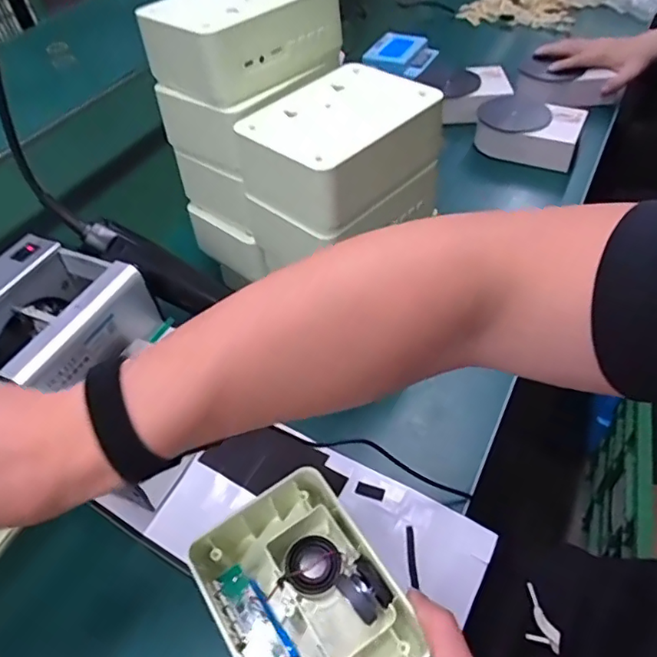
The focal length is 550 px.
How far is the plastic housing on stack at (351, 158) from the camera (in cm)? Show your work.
Opposite edges: (249, 194), (441, 92)
Actual span ≈ 17.2 cm
Span in pixels = √((441 - 249)² + (194 - 92)²) = 217 px
Distance = focal length × actual span / span in pixels = 550 × 17.2 / 217 = 43.6 cm
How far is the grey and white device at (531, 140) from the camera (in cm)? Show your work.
Opposite edges: (476, 114), (580, 137)
Actual span ≈ 14.8 cm
Span in pixels = √((580 - 476)² + (137 - 114)²) = 107 px
Distance = focal length × actual span / span in pixels = 550 × 14.8 / 107 = 76.1 cm
